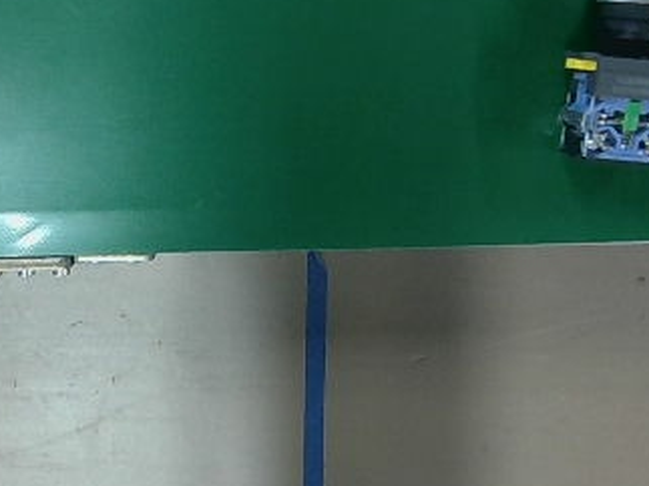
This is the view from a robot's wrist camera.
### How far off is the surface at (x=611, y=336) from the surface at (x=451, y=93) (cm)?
Straight line: 17.2 cm.

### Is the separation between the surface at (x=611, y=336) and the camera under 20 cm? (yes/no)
no

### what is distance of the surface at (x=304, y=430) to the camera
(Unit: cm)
It's 47.4 cm away.

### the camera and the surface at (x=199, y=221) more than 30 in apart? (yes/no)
no

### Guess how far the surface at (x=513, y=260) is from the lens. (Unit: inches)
Roughly 18.5 in from the viewpoint.

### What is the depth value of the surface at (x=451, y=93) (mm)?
About 384 mm from the camera.

